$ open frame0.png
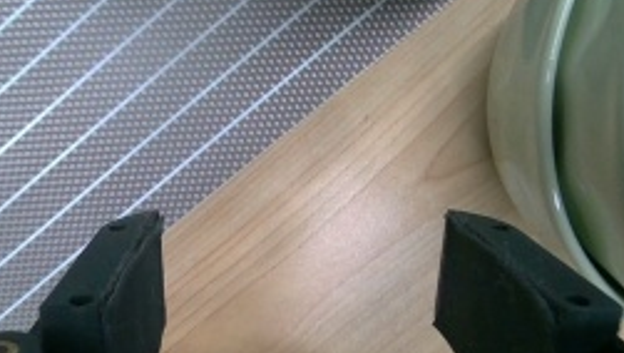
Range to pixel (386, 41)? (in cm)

Around 17.1 cm.

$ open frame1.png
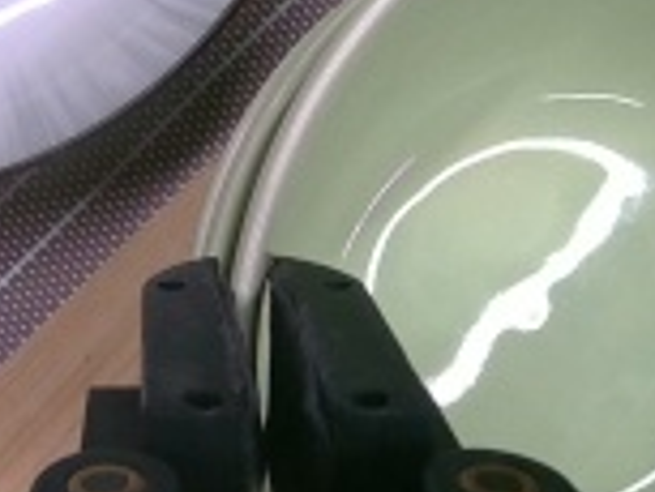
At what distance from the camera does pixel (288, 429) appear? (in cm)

Around 9.0 cm.

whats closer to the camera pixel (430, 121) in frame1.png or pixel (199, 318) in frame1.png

Pixel (199, 318) in frame1.png.

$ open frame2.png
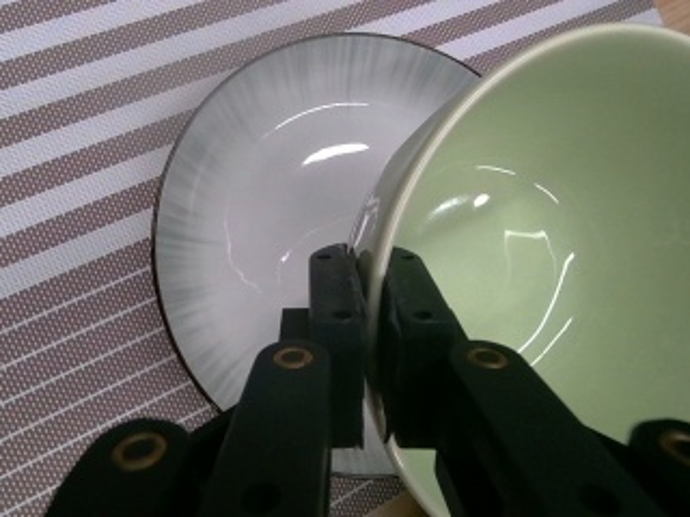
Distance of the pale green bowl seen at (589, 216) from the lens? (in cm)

Around 17.8 cm.

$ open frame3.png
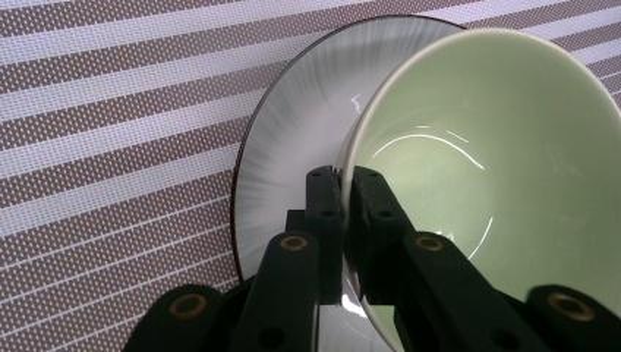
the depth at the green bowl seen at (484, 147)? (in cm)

Around 16.1 cm.

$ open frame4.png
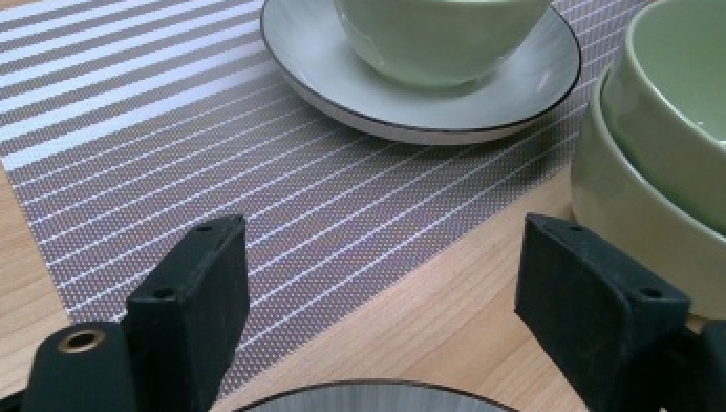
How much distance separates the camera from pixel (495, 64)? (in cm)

Around 24.3 cm.

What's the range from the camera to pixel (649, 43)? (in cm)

Around 19.0 cm.

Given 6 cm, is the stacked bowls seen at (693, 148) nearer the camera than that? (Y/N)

N.

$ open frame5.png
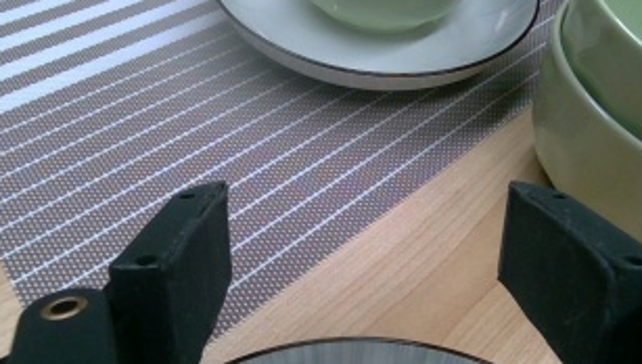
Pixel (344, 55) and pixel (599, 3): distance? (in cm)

Around 12.7 cm.

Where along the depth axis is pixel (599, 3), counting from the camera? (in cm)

Around 13.7 cm.

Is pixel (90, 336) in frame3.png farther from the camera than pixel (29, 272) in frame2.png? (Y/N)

N.

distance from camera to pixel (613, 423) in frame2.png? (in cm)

Around 16.9 cm.

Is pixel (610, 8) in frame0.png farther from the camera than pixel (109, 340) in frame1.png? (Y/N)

N.

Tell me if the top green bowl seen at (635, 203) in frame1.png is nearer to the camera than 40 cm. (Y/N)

Y.

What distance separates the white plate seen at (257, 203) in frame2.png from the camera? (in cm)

Around 20.1 cm.

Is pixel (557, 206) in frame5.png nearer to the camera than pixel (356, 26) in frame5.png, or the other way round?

Pixel (557, 206) in frame5.png.

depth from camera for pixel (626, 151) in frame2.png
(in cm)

Around 15.8 cm.

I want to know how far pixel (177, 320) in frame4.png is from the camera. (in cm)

Around 6.6 cm.

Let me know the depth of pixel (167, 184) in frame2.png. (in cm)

Around 16.8 cm.

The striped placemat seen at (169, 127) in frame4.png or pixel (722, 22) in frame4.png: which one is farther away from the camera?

The striped placemat seen at (169, 127) in frame4.png.

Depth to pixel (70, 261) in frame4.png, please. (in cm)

Around 18.2 cm.

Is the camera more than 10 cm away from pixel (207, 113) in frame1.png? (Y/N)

Y.

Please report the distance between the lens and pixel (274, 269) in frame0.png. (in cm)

Around 17.4 cm.

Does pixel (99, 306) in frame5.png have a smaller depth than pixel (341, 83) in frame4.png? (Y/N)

Y.

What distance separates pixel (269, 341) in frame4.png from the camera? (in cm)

Around 17.0 cm.

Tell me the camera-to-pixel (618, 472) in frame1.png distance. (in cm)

Around 18.8 cm.

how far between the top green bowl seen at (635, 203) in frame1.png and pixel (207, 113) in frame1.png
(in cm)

Around 8.5 cm.

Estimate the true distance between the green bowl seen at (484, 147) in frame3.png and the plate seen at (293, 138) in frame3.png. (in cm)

Around 9.7 cm.

